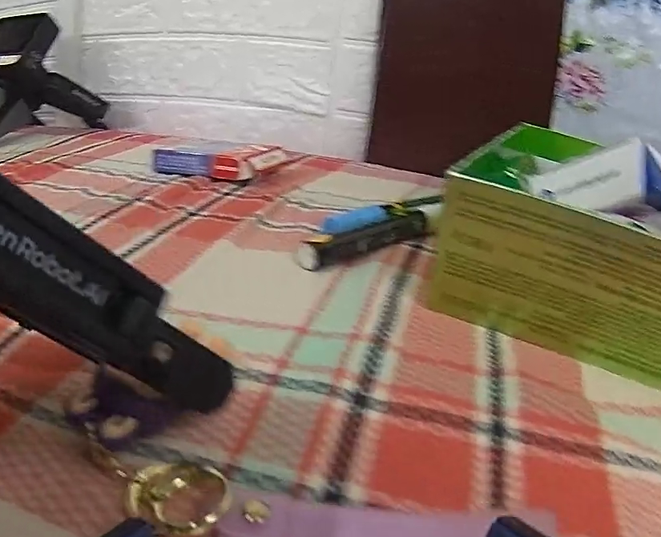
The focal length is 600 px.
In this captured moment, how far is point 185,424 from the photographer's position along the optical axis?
0.615 ft

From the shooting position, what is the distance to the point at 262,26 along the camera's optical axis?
0.591 metres

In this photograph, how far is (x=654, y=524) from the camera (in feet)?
0.521

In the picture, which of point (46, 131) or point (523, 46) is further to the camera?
point (46, 131)

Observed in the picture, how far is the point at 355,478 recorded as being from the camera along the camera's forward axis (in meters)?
0.172

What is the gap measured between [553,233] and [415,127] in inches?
13.40

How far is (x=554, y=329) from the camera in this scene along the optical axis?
0.843ft

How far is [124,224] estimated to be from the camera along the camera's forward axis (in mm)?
360

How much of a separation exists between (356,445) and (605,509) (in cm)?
8.5

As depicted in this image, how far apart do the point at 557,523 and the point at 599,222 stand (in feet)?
0.422

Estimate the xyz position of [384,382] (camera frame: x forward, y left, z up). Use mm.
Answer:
(220, -20, -42)

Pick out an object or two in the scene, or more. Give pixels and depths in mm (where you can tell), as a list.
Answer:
- doll (114, 411): 189 mm
- gold key ring (176, 490)

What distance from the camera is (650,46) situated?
458 mm

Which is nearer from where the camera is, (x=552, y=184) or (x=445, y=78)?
(x=552, y=184)

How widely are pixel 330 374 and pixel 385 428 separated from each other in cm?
3.4

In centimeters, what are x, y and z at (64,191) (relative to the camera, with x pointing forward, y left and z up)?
(41.2, 19.6, 6.4)

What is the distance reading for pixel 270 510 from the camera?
0.157m

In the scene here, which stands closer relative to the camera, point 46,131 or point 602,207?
point 602,207
